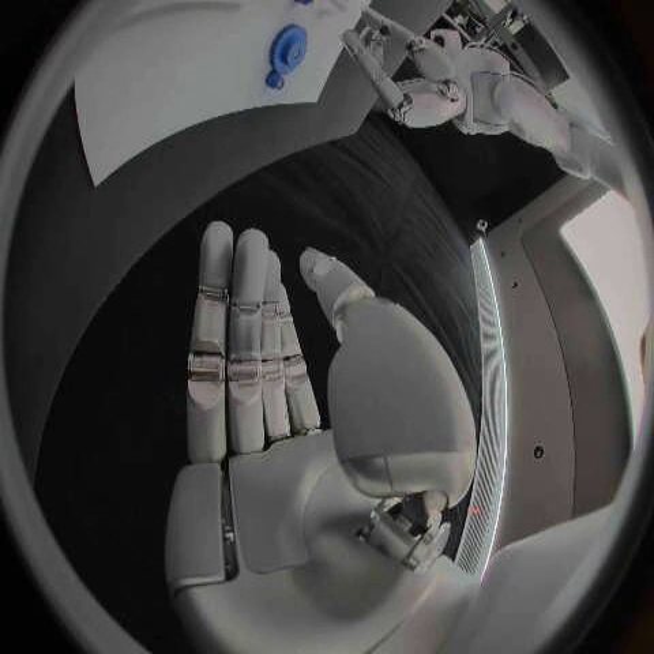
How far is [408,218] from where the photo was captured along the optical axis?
4.010 ft

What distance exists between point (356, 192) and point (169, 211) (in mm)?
1030

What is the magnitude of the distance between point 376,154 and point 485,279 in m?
1.818

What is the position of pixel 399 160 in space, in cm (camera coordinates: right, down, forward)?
(78.3, -134.3, 145.9)

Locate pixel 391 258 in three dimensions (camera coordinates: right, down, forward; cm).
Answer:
(40.9, -32.4, 100.4)

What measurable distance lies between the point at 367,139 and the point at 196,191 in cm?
162.4

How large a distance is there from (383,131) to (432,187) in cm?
81.3

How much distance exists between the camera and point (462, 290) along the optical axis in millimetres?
1517

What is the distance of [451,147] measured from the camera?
4.756ft

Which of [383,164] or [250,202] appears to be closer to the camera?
[250,202]

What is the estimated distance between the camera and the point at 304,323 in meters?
0.655

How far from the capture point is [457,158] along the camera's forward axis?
1.504 meters

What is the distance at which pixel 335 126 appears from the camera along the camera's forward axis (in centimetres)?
42.5

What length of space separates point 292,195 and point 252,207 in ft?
0.666

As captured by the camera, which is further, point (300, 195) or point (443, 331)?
point (443, 331)

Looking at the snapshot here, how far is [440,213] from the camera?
1673 mm

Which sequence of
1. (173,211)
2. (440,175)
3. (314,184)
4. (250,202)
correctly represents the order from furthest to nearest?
(440,175) > (314,184) > (250,202) > (173,211)

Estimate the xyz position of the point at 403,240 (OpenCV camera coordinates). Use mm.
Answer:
(555, -469, 1119)

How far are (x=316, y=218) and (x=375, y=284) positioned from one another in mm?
381

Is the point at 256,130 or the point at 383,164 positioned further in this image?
the point at 383,164

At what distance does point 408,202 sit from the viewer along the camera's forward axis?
129.2 cm

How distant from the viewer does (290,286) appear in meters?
0.659

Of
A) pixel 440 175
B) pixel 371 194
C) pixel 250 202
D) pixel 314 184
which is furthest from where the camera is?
pixel 440 175
